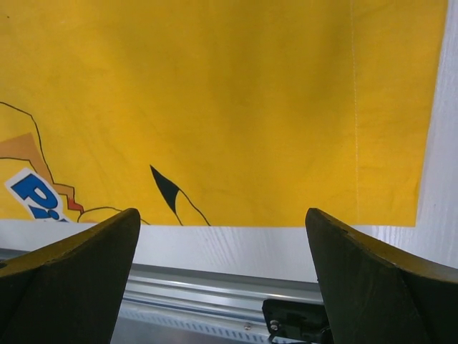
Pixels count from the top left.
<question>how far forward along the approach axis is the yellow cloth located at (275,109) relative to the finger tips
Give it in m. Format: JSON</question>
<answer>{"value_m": 0.080}</answer>
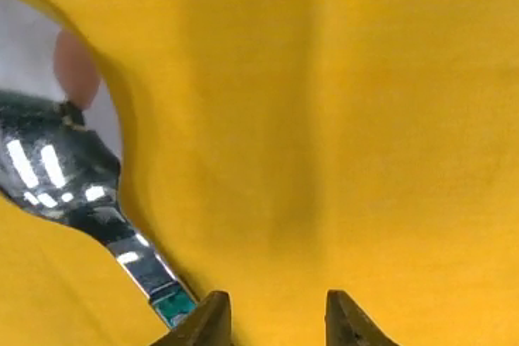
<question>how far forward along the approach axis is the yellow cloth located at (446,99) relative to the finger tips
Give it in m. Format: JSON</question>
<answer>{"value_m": 0.037}</answer>
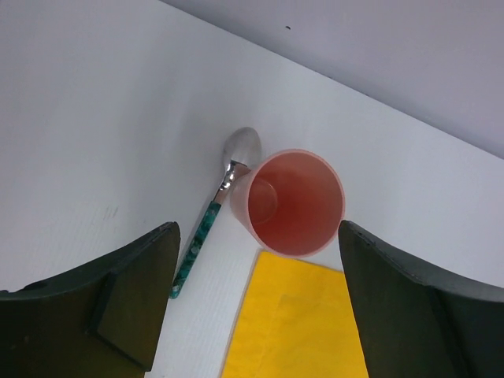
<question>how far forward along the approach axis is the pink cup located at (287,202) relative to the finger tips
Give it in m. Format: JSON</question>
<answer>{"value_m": 0.131}</answer>
